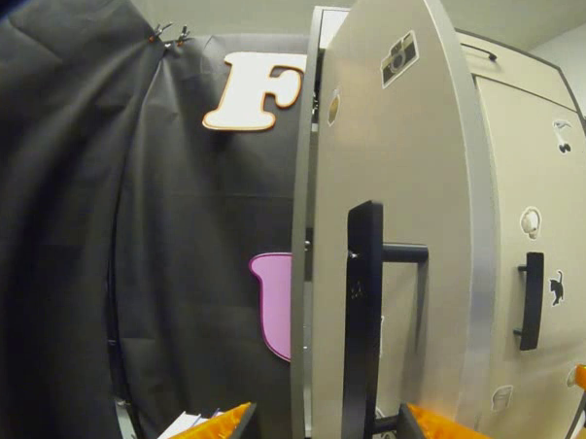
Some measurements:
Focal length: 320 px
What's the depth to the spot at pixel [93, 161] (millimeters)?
I'd say 552 mm.
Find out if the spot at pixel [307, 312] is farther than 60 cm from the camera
No
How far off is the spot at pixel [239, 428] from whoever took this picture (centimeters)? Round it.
About 10 cm from the camera.
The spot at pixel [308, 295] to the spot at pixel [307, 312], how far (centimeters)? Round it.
Somewhere around 2 cm.
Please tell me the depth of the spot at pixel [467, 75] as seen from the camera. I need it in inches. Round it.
The camera is 5 in from the spot at pixel [467, 75].
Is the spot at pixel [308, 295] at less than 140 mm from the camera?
No
